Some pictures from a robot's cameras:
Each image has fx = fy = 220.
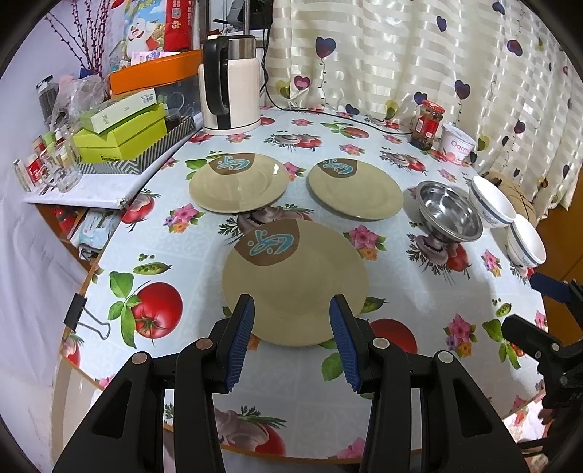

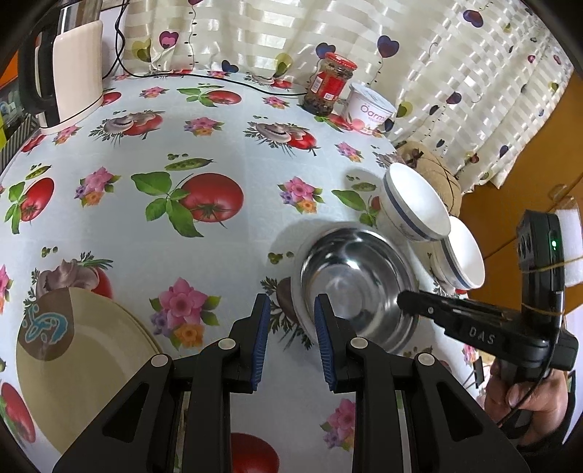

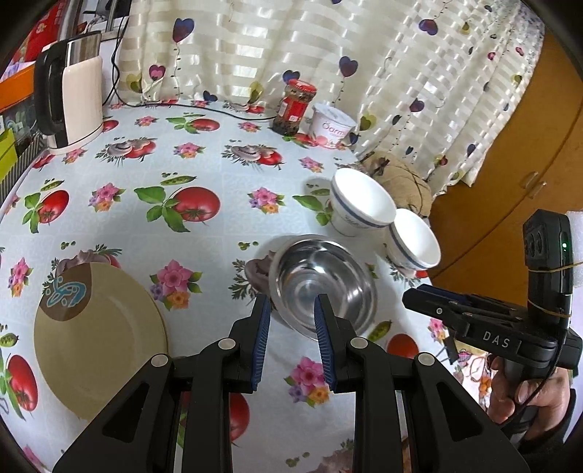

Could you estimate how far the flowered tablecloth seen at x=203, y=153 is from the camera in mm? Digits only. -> 349
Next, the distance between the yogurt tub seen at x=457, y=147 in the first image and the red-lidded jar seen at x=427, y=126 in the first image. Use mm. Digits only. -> 108
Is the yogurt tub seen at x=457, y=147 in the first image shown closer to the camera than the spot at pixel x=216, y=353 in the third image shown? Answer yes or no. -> no
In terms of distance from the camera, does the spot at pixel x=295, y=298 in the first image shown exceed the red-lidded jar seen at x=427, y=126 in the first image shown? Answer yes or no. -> no
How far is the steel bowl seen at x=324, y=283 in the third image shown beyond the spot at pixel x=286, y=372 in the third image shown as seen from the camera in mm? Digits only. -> 77
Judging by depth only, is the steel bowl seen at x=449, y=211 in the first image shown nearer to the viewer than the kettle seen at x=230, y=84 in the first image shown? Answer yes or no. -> yes
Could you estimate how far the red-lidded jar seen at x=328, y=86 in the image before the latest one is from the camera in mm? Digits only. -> 338
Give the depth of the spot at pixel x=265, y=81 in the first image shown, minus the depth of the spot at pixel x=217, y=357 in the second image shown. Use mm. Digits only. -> 441
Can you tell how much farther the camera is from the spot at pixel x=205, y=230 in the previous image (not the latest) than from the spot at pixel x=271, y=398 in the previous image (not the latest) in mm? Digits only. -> 52
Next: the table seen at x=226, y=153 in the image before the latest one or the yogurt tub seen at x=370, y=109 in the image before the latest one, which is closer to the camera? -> table
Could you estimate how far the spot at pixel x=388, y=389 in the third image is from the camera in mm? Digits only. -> 52
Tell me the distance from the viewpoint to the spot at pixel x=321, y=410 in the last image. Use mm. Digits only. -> 182
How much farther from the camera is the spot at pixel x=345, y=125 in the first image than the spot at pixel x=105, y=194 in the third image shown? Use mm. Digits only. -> 294
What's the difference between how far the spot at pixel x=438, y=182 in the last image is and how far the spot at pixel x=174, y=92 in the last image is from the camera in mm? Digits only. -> 369
